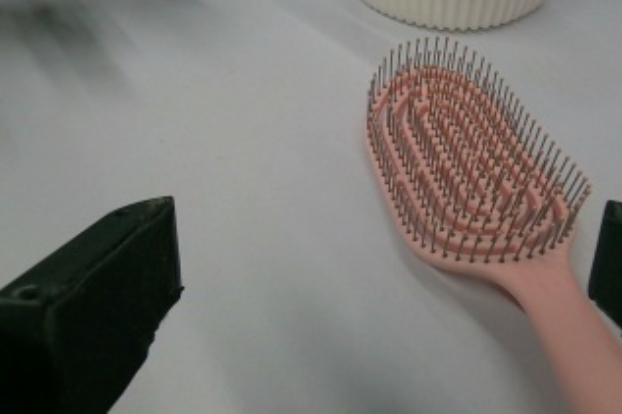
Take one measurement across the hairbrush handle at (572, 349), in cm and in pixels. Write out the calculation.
Actual size ≈ 1.9 cm
Endpoints: (551, 364), (605, 328)
Size in pixels = √((605 − 551)² + (364 − 328)²) = 65 px
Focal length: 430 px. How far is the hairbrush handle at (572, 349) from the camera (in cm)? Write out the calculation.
Depth = focal length × actual size / size in pixels = 430 × 1.9 / 65 = 12.6 cm
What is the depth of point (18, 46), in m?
0.320
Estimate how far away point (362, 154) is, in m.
0.215
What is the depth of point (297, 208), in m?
0.196
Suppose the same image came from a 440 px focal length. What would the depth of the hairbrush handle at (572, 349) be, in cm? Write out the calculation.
Depth = focal length × actual size / size in pixels = 440 × 1.9 / 65 = 12.9 cm
